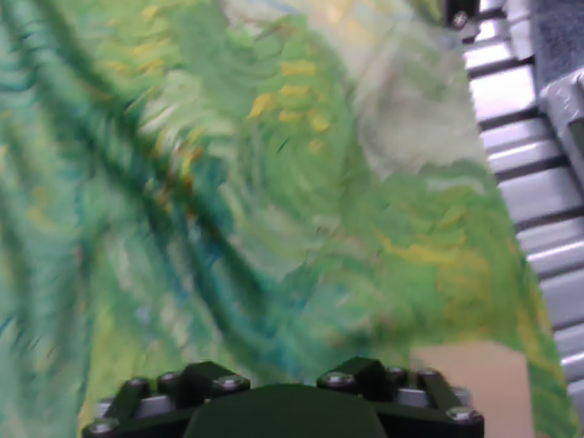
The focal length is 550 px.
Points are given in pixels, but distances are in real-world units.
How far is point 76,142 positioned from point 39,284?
102mm

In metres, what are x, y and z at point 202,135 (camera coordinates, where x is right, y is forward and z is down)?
(-0.065, 0.397, -0.060)

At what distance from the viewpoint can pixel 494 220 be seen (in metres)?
0.41

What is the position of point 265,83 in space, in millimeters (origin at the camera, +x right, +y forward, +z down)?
(-19, 403, -100)

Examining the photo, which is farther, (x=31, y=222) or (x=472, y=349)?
(x=31, y=222)

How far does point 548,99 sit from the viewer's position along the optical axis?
411 millimetres

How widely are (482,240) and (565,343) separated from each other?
0.10 meters

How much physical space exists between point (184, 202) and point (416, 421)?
0.28 meters

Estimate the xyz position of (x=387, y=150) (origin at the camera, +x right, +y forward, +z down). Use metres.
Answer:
(0.071, 0.405, -0.051)

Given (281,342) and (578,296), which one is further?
(578,296)

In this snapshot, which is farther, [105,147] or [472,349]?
[105,147]

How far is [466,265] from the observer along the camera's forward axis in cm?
39.9

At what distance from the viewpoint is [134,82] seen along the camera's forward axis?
39.7 cm

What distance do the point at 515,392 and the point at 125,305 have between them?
265mm

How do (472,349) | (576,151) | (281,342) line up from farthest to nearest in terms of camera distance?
(576,151) → (281,342) → (472,349)

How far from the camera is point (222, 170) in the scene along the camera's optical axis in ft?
1.30

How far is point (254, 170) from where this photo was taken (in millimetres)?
399

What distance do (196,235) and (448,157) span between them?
194 millimetres

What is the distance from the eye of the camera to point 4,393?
15.12 inches

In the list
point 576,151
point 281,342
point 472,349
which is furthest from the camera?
point 576,151

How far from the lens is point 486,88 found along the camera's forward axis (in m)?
0.41

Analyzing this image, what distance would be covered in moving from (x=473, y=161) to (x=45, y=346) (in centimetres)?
33.4

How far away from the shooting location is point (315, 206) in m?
0.40
